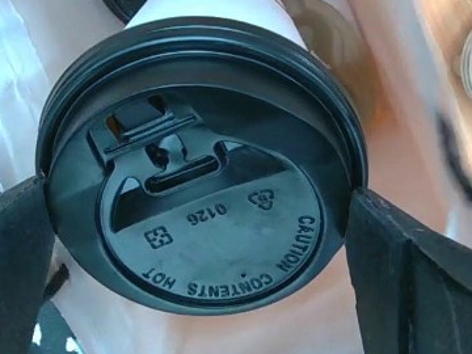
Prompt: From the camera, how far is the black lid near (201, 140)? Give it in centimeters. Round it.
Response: Its depth is about 13 cm.

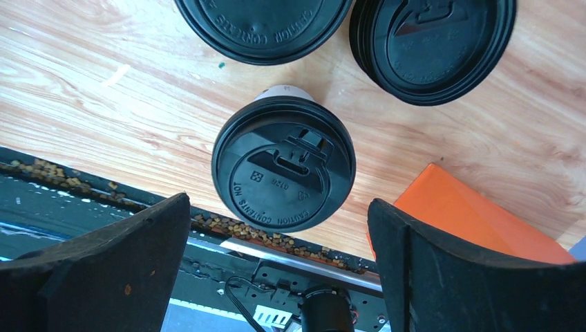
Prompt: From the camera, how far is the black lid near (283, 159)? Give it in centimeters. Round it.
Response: Its depth is about 17 cm.

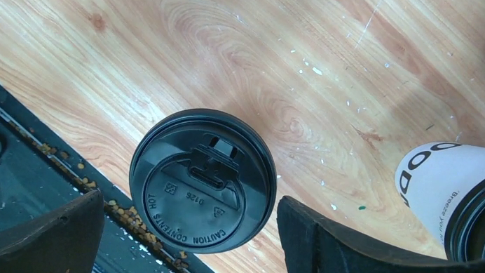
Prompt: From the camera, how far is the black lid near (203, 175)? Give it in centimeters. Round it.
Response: Its depth is about 17 cm.

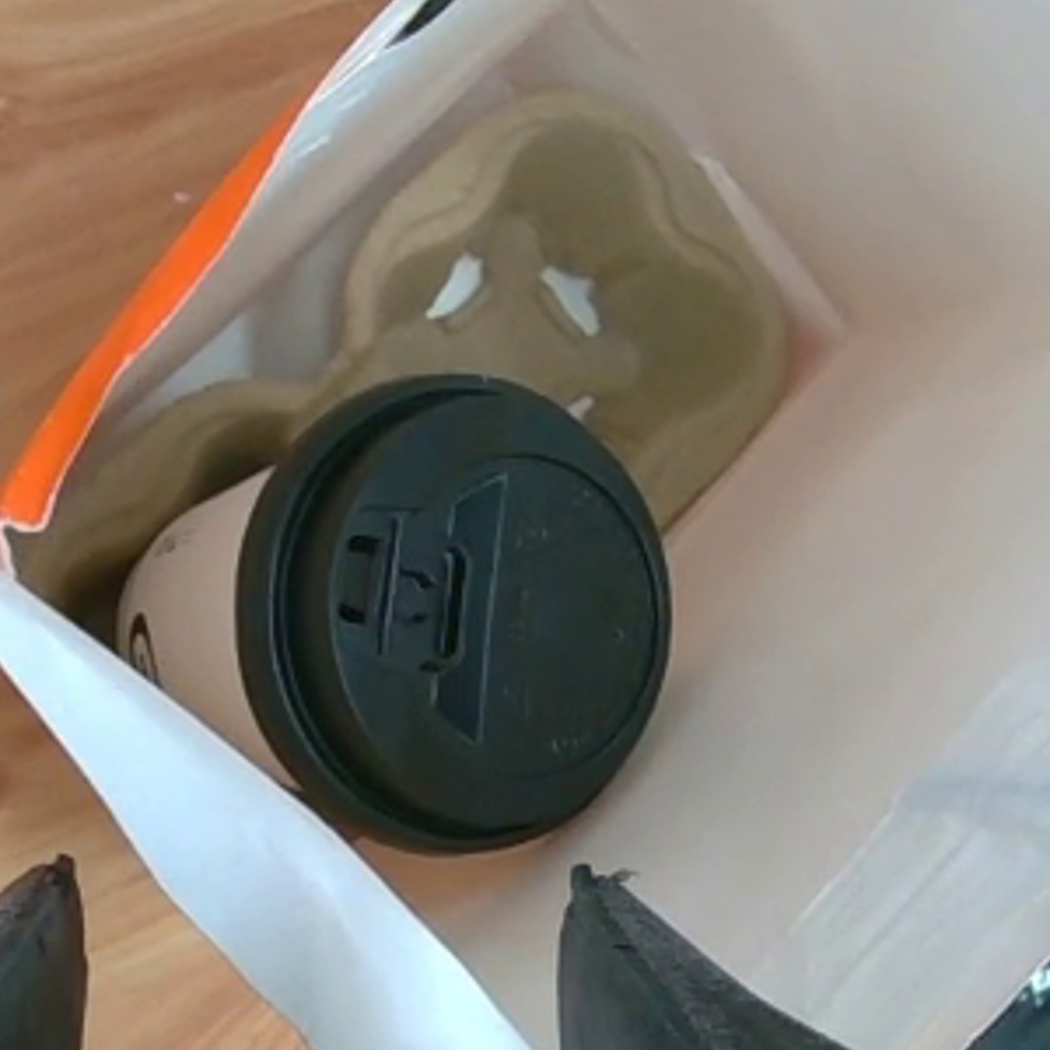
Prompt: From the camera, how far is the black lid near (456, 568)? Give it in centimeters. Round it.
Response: Its depth is about 29 cm.

